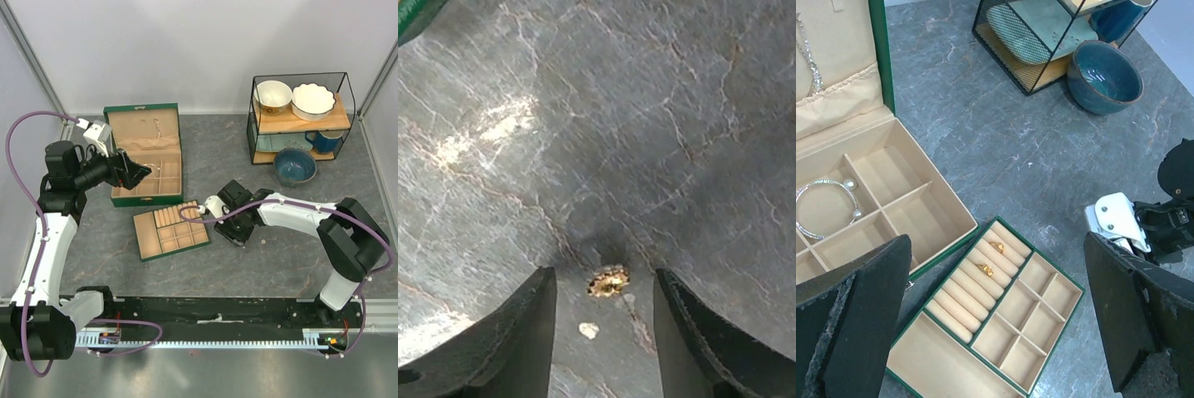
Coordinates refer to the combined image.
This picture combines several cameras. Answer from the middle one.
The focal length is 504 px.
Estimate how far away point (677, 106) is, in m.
0.127
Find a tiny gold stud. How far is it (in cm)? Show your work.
Location: (609, 279)
Edge pixels: (588, 285), (628, 277)
Span in the image = √((628 - 588)² + (285 - 277)²) = 41 px
Physical span ≈ 1.3 cm
Distance = focal length · physical span / span in the image = 504 · 1.3 / 41 = 16.0 cm
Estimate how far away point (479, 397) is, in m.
0.064
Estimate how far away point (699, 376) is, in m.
0.076
